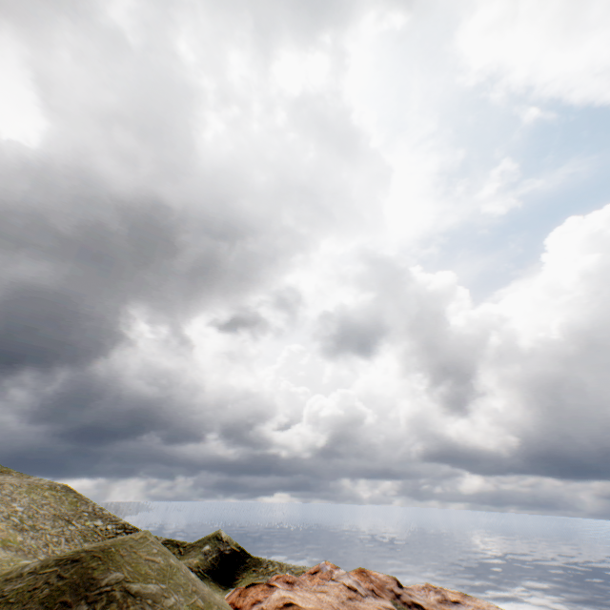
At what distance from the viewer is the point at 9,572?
784 inches

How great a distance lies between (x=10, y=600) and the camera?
671 inches

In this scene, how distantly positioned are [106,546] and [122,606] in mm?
5312

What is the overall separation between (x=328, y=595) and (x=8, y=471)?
61741 millimetres

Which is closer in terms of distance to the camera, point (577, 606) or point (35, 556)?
point (35, 556)

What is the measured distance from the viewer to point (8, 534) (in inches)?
1288

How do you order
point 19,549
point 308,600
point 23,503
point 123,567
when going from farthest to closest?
point 23,503 > point 19,549 > point 308,600 > point 123,567

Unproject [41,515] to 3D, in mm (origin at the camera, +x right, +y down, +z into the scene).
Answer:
(-34022, 27132, 39375)

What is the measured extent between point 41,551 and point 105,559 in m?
23.5

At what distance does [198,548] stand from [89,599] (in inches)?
999

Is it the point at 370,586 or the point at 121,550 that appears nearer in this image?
the point at 121,550

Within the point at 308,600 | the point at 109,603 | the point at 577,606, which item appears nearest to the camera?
the point at 109,603

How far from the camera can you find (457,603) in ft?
119

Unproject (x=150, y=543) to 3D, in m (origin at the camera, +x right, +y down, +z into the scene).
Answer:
(-11.54, 17.80, 22.73)

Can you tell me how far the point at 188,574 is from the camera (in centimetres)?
2275

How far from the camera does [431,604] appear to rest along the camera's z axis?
34.8m

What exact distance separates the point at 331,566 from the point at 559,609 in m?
81.5

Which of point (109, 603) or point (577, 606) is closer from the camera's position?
point (109, 603)

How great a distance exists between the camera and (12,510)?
3772cm

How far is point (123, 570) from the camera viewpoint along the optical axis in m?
19.5

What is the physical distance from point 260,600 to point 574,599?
344 ft

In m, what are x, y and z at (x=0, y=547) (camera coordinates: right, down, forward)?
(-29.63, 23.60, 29.67)

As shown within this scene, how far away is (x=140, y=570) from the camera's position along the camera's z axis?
20.3 metres
